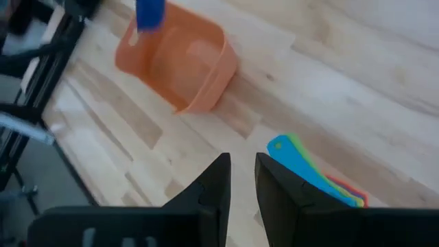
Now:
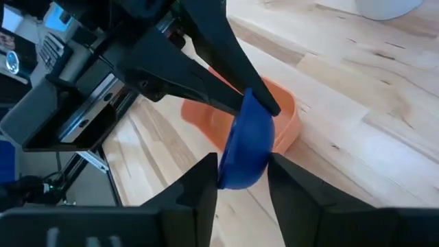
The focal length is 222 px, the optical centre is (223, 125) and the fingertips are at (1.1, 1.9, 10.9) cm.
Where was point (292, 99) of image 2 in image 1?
[221, 32]
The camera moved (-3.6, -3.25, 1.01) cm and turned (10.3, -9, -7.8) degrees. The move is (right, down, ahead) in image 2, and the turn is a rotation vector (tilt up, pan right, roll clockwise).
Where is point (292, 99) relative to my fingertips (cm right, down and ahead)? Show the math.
Match in image 1: (221, 32)
Lens distortion: small
Corrected for the turn = (221, 32) rotated by (-10.3, 9, 7.8) degrees = (265, 78)
Parallax in x = 265 - 292 = -27 px
Pixels from centre = 265 - 223 = 42 px
Depth = (focal length · move right - pixels from centre · move ahead) / parallax = (222 · (-3.6) - 42 · 1.01) / (-27) = (-799.2 - 42.42) / (-27) = -841.62 / (-27) = 31.2 cm
Right of the camera = (x - centre x) · depth / focal length = (292 - 223) · 31.2 / 222 = 9.7 cm
Down from the camera = (y - centre y) · depth / focal length = (99 - 125) · 31.2 / 222 = -3.7 cm
From the fingertips = (right, down, depth) - fingertips = (9.7, -3.7, 31.2) - (1.1, 1.9, 10.9) = (8.6, -5.6, 20.3) cm
Would closing now pinch that exact spot? no
